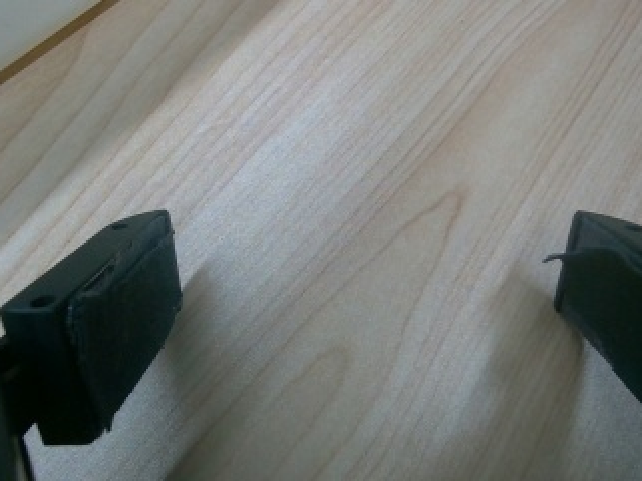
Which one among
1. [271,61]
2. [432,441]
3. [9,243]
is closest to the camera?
[432,441]

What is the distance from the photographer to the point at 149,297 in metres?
0.078

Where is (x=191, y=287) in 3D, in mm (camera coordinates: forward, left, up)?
(101, 30, -11)

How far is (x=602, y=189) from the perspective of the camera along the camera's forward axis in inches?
4.26

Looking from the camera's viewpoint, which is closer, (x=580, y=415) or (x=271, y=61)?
(x=580, y=415)

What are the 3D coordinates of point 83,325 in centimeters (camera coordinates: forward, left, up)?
(5.9, 3.2, -1.1)

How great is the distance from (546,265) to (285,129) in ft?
0.244

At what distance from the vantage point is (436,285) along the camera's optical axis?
99 millimetres

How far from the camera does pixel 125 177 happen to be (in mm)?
114

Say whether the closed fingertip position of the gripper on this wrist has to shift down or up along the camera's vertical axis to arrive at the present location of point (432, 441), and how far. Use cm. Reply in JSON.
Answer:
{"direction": "down", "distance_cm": 3.8}

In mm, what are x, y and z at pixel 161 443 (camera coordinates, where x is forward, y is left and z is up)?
(88, 32, -41)

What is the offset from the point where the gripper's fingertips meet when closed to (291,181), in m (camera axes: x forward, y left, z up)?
(0.000, 0.021, 0.017)

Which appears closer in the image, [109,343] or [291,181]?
[109,343]

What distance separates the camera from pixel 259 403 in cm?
9.0

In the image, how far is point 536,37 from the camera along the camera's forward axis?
0.427ft

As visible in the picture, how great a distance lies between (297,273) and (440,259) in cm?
3.4

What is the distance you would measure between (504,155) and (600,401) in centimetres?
6.2

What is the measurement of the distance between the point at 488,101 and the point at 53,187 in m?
0.119

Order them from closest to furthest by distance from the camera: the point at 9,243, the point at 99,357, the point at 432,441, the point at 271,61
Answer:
the point at 99,357 < the point at 432,441 < the point at 9,243 < the point at 271,61

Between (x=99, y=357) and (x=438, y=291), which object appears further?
(x=438, y=291)

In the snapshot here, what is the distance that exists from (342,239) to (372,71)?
0.055 m

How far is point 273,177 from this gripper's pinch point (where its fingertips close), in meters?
0.031

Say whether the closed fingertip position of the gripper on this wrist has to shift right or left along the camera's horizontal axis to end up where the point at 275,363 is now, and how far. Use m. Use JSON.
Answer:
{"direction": "left", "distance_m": 0.023}

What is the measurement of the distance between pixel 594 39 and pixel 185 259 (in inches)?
5.34

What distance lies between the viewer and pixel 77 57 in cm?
13.1

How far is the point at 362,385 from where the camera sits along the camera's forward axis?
91 millimetres

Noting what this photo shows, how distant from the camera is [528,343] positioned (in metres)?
0.093
